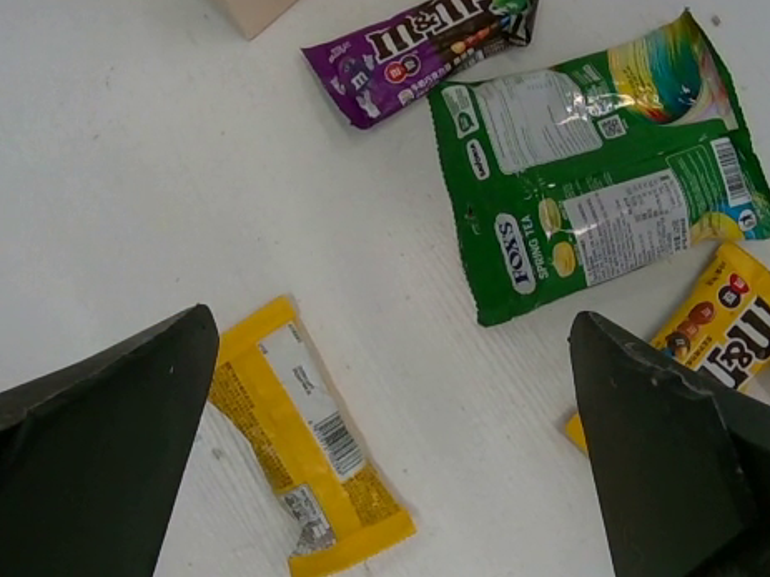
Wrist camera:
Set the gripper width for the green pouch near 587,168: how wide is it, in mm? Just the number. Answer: 163
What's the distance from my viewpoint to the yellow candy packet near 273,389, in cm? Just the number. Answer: 33
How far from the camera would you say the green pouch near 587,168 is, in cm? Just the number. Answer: 34
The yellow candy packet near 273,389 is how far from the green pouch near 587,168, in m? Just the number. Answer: 0.20
